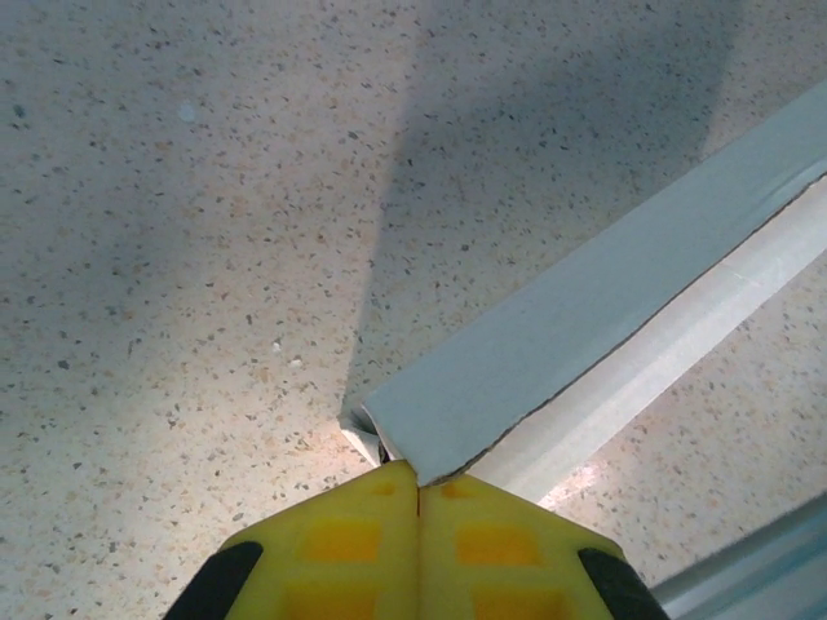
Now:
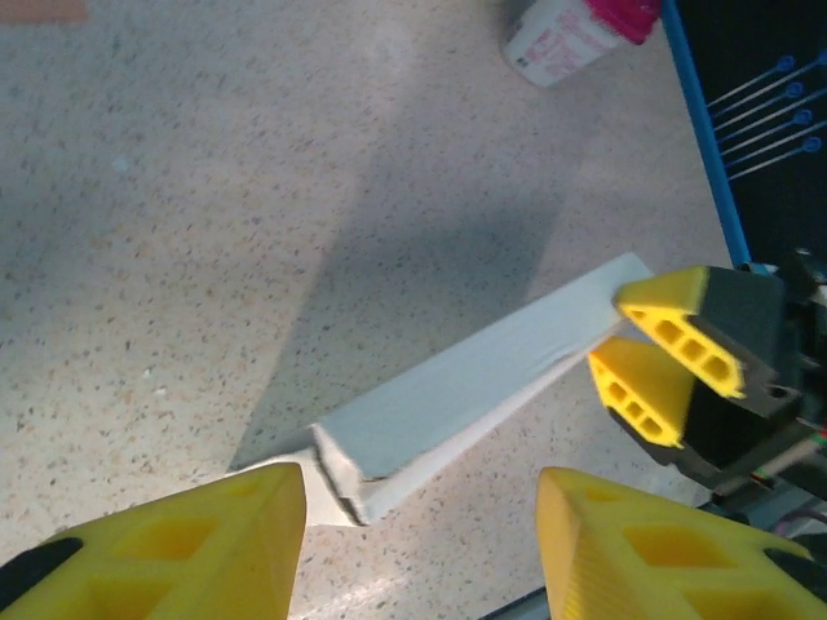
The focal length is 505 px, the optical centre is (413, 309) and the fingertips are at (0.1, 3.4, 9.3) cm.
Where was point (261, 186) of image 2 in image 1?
[350, 89]
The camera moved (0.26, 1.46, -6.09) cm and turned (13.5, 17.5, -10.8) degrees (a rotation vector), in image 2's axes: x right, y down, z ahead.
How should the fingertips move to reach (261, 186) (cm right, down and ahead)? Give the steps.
Match in image 1: (350, 89)
Lens distortion: small
With the camera's turn undone = (350, 89) rotated by (-13.5, -17.5, 10.8) degrees = (227, 187)
Disparity in x = 227 - 261 = -34 px
Pixels from centre = 227 - 413 = -186 px
Depth = (focal length * move right - pixels from centre * move ahead) / disparity = (505 * 0.26 - (-186) * (-6.09)) / (-34) = (131.3 - 1132.74) / (-34) = -1001.44 / (-34) = 29.5 cm
Right of the camera = (x - centre x) * depth / focal length = (261 - 413) * 29.5 / 505 = -8.9 cm
Down from the camera = (y - centre y) * depth / focal length = (186 - 309) * 29.5 / 505 = -7.2 cm
Offset = (right, down, depth) - fingertips = (-8.9, -7.2, 29.5) - (0.1, 3.4, 9.3) = (-9.0, -10.6, 20.2) cm
Between the fingers? no
